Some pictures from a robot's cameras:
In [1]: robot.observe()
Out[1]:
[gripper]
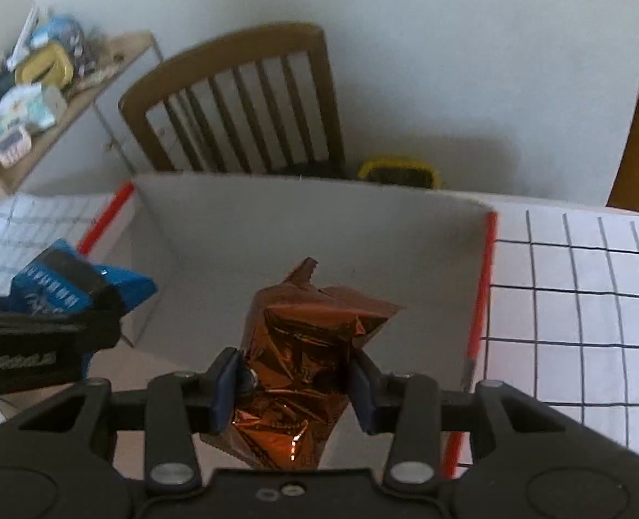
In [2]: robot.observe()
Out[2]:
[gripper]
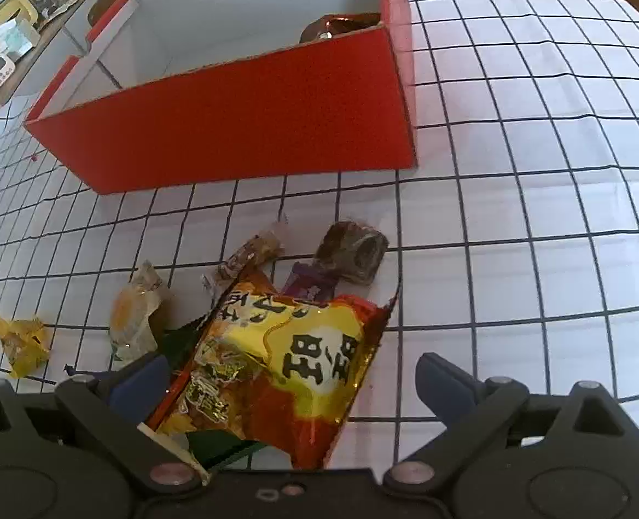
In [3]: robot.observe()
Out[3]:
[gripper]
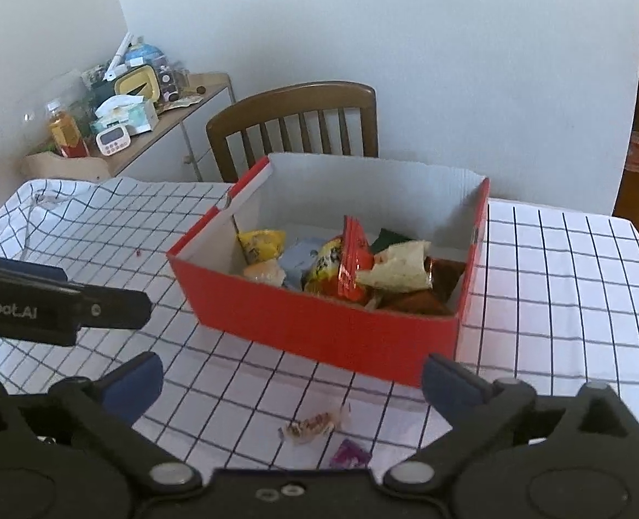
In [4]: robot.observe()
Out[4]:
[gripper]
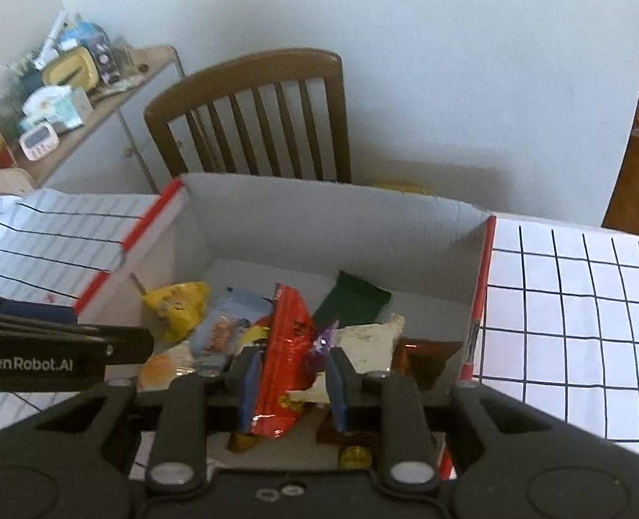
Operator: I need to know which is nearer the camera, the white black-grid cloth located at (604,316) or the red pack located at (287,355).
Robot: the red pack
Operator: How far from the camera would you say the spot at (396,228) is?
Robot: 31.1 centimetres
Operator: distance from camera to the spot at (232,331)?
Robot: 30.9 centimetres
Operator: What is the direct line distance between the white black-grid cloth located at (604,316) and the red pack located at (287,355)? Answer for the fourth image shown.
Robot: 28.8 centimetres
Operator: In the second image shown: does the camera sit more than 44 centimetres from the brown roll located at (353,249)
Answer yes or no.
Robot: no
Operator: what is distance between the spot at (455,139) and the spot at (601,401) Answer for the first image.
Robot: 92.3 centimetres
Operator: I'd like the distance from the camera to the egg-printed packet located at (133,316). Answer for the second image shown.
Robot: 21.6 centimetres
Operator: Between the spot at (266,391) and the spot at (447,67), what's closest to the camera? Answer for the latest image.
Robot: the spot at (266,391)
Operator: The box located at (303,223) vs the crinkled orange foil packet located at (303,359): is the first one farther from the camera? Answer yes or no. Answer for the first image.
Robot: yes
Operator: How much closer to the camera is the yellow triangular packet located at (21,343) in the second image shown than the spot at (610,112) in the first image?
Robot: 58.2 centimetres
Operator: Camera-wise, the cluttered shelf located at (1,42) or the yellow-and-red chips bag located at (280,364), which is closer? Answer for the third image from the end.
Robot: the yellow-and-red chips bag
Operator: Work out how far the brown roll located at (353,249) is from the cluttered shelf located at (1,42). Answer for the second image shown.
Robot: 94.3 centimetres
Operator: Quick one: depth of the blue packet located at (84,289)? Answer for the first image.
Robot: 16.5 centimetres
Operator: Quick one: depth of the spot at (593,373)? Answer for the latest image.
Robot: 27.2 centimetres
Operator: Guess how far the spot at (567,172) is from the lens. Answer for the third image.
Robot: 108.3 centimetres
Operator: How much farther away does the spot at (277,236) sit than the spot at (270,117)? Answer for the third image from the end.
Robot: 3.7 centimetres
